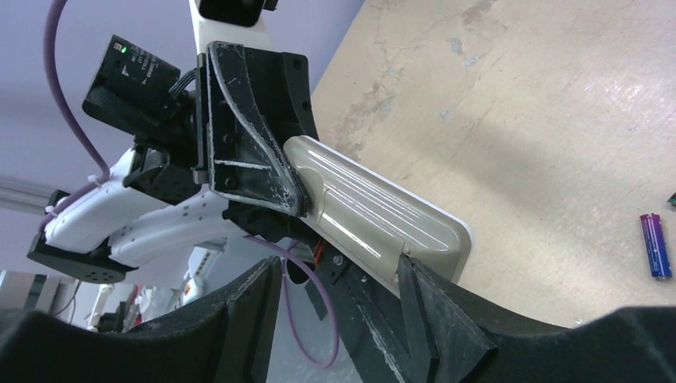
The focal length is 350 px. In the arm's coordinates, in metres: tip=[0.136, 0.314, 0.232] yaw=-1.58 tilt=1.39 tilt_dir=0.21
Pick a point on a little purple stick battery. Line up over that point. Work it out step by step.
Little purple stick battery: pixel (658, 258)
Going straight down, the gripper lands at: (381, 268)
Error right in the picture ≈ 0.078 m
Error up in the picture ≈ 0.023 m
Picture right, in the arm's axes = (cos(yaw), sin(yaw)) = (cos(-1.58), sin(-1.58)) = (-0.009, -1.000)
Picture up, in the arm's axes = (-sin(yaw), cos(yaw)) = (1.000, -0.009)
Move = error right × picture right + error up × picture up = 0.078 × (-0.009, -1.000) + 0.023 × (1.000, -0.009) = (0.022, -0.078) m
Goal = tip + move = (0.136, 0.314) + (0.022, -0.078) = (0.158, 0.236) m
Length of the move = √(0.022² + (-0.078)²) = 0.081 m
Already lined up (within 0.02 m)? 0.081 ≥ 0.02, so no
